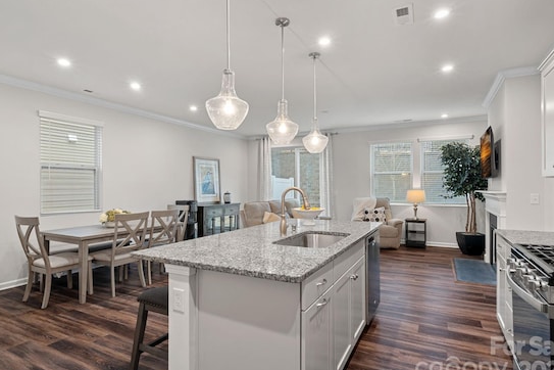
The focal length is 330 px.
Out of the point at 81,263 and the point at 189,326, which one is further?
the point at 81,263

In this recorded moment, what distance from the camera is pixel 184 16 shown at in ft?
8.40

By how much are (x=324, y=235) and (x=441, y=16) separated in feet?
6.59

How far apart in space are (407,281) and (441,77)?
8.80 feet

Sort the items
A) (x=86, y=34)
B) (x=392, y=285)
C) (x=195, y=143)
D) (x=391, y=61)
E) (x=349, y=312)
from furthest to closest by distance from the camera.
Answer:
(x=195, y=143), (x=392, y=285), (x=391, y=61), (x=86, y=34), (x=349, y=312)

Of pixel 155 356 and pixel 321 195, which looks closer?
pixel 155 356

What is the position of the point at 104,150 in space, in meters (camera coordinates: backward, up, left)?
(-5.09, 0.54, 2.72)

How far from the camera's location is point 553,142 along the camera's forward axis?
7.86 ft

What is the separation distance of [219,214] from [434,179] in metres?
4.61

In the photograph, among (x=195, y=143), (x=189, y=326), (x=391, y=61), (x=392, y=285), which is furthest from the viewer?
(x=195, y=143)

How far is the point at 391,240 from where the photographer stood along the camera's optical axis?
656 centimetres

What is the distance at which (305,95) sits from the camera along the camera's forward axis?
16.0ft

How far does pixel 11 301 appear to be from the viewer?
3610mm

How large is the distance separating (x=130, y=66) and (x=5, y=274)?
299cm

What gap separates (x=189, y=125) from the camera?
22.3 feet

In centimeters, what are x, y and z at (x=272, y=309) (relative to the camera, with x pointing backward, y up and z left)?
(-161, -60, 2)

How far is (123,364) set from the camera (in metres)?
2.40

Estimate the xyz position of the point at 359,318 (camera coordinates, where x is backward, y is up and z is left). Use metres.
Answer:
(-2.71, -1.08, -0.67)

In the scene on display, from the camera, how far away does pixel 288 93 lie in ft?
15.6

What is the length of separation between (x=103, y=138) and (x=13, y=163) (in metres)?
1.28

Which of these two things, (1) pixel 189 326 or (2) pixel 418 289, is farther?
(2) pixel 418 289

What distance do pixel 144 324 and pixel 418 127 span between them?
6.65 metres

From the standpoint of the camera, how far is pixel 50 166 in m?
4.42
